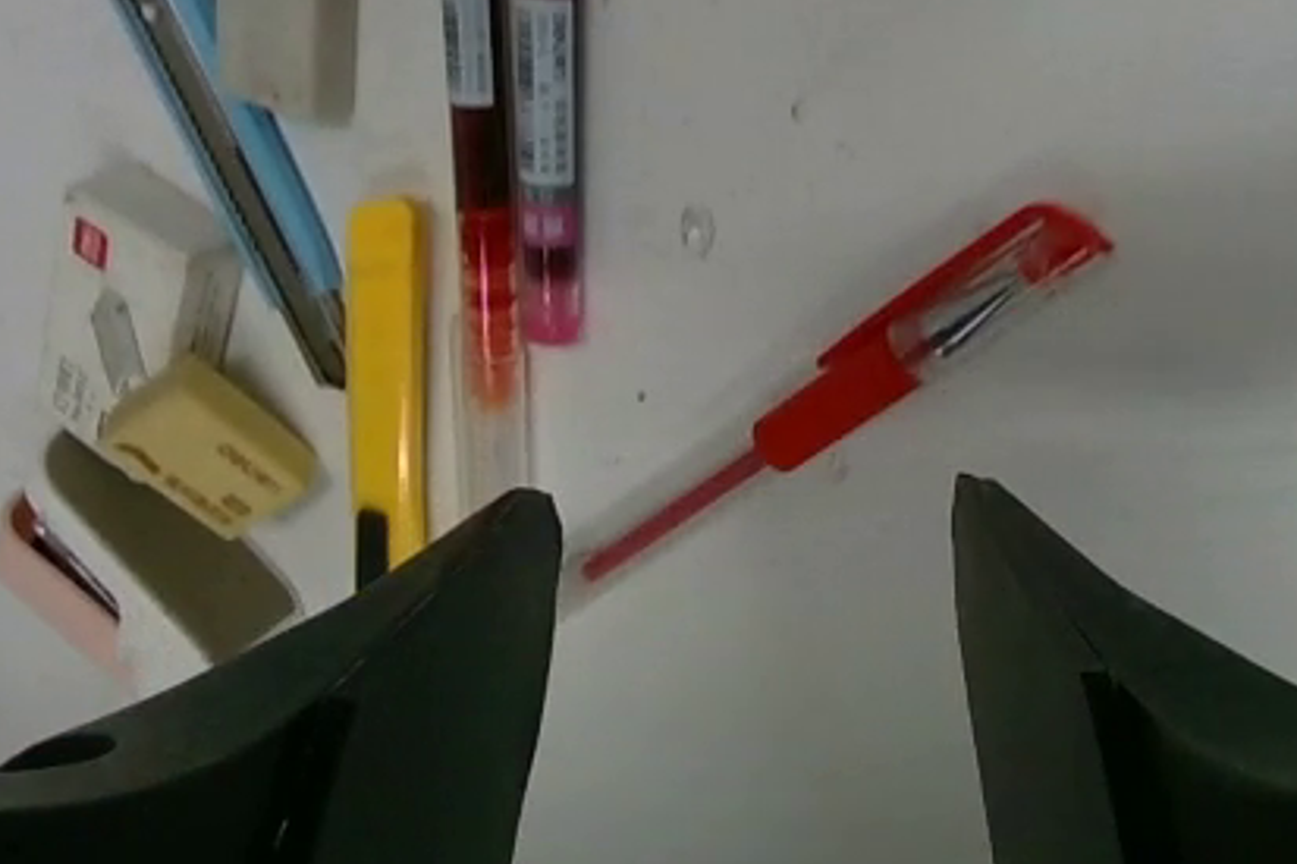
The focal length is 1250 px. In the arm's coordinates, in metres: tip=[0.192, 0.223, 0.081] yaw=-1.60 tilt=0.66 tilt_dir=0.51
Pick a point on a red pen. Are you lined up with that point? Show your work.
Red pen: at (836, 397)
Spot straight below the gripper: (885, 373)
Error right in the picture ≈ -0.008 m
Error up in the picture ≈ -0.005 m
Picture right, in the arm's axes = (cos(yaw), sin(yaw)) = (cos(-1.60), sin(-1.60)) = (-0.029, -1.000)
Picture up, in the arm's axes = (-sin(yaw), cos(yaw)) = (1.000, -0.029)
Move = error right × picture right + error up × picture up = -0.008 × (-0.029, -1.000) + (-0.005) × (1.000, -0.029) = (-0.005, 0.008) m
Target = tip + move = (0.192, 0.223) + (-0.005, 0.008) = (0.187, 0.231) m
Length of the move = √((-0.005)² + 0.008²) = 0.009 m
Lined up (within 0.02 m)? 0.009 < 0.02, so yes
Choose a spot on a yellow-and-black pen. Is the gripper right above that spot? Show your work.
Yellow-and-black pen: at (384, 375)
Spot straight below the gripper: (885, 373)
Error right in the picture ≈ -0.095 m
Error up in the picture ≈ -0.011 m
Picture right, in the arm's axes = (cos(yaw), sin(yaw)) = (cos(-1.60), sin(-1.60)) = (-0.029, -1.000)
Picture up, in the arm's axes = (-sin(yaw), cos(yaw)) = (1.000, -0.029)
Move = error right × picture right + error up × picture up = -0.095 × (-0.029, -1.000) + (-0.011) × (1.000, -0.029) = (-0.008, 0.095) m
Target = tip + move = (0.192, 0.223) + (-0.008, 0.095) = (0.184, 0.318) m
Length of the move = √((-0.008)² + 0.095²) = 0.095 m
Lined up (within 0.02 m)? 0.095 ≥ 0.02, so no
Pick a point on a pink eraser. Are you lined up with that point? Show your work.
Pink eraser: at (58, 560)
Spot straight below the gripper: (885, 373)
Error right in the picture ≈ -0.177 m
Error up in the picture ≈ -0.057 m
Picture right, in the arm's axes = (cos(yaw), sin(yaw)) = (cos(-1.60), sin(-1.60)) = (-0.029, -1.000)
Picture up, in the arm's axes = (-sin(yaw), cos(yaw)) = (1.000, -0.029)
Move = error right × picture right + error up × picture up = -0.177 × (-0.029, -1.000) + (-0.057) × (1.000, -0.029) = (-0.052, 0.179) m
Target = tip + move = (0.192, 0.223) + (-0.052, 0.179) = (0.140, 0.402) m
Length of the move = √((-0.052)² + 0.179²) = 0.186 m
Lined up (within 0.02 m)? 0.186 ≥ 0.02, so no
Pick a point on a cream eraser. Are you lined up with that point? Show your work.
Cream eraser: at (205, 441)
Spot straight below the gripper: (885, 373)
Error right in the picture ≈ -0.129 m
Error up in the picture ≈ -0.024 m
Picture right, in the arm's axes = (cos(yaw), sin(yaw)) = (cos(-1.60), sin(-1.60)) = (-0.029, -1.000)
Picture up, in the arm's axes = (-sin(yaw), cos(yaw)) = (1.000, -0.029)
Move = error right × picture right + error up × picture up = -0.129 × (-0.029, -1.000) + (-0.024) × (1.000, -0.029) = (-0.020, 0.130) m
Target = tip + move = (0.192, 0.223) + (-0.020, 0.130) = (0.172, 0.353) m
Length of the move = √((-0.020)² + 0.130²) = 0.132 m
Lined up (within 0.02 m)? 0.132 ≥ 0.02, so no
